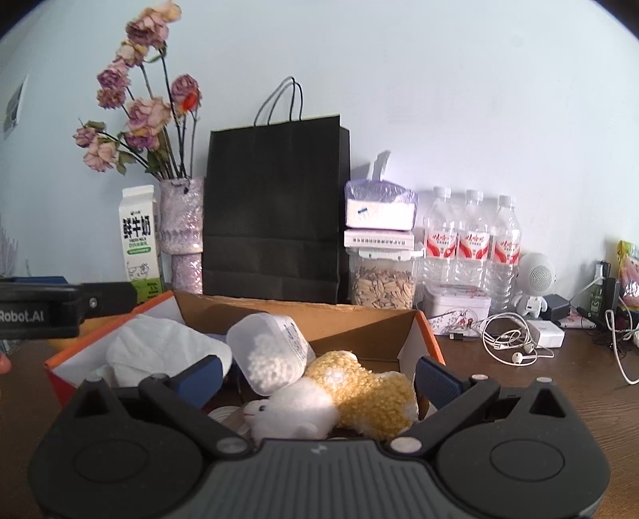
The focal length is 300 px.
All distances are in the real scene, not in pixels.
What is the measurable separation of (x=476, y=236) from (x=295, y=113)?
40.8 cm

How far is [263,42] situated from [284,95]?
0.522 ft

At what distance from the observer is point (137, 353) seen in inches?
8.14

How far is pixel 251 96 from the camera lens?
1.688ft

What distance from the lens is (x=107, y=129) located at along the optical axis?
2.029 ft

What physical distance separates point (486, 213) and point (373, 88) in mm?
313

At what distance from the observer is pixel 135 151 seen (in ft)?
1.61

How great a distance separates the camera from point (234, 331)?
23.3cm

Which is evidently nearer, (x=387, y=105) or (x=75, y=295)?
(x=75, y=295)

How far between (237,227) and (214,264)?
0.278ft

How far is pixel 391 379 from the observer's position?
22.6 cm

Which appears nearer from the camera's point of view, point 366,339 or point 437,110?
point 366,339

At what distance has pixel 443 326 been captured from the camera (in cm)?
41.9

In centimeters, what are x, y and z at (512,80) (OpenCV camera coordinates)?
(37.7, -40.8, 38.2)

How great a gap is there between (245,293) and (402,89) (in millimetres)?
482

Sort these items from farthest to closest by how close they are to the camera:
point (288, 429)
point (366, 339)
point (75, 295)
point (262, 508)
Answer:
1. point (366, 339)
2. point (288, 429)
3. point (75, 295)
4. point (262, 508)

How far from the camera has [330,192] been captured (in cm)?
43.0

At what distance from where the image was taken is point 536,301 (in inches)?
17.55

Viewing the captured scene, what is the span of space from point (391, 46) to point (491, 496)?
0.65 meters

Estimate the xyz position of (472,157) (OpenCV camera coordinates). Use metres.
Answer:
(0.279, -0.240, 0.457)

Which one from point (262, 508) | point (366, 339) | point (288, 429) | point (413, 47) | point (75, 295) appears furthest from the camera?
point (413, 47)

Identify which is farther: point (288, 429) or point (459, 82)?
point (459, 82)

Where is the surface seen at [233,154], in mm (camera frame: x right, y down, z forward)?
(-154, -235, 469)
